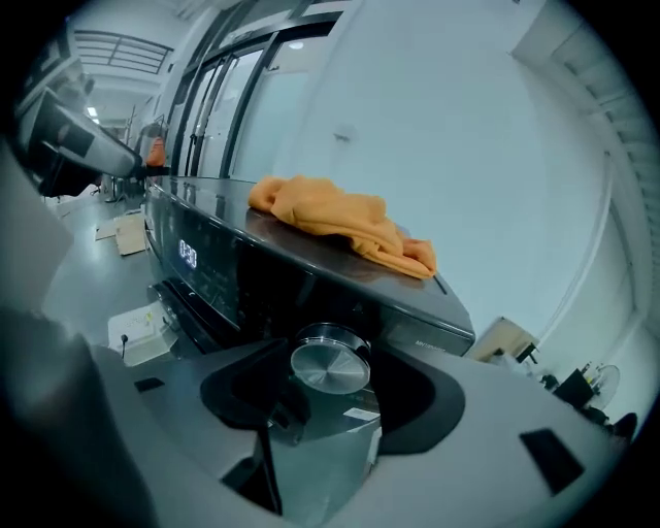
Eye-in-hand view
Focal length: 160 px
Which is farther out, the dial or the point at (260, 158)?

the point at (260, 158)

For this image, determine the depth of the point at (430, 295).

approximately 10.8 cm

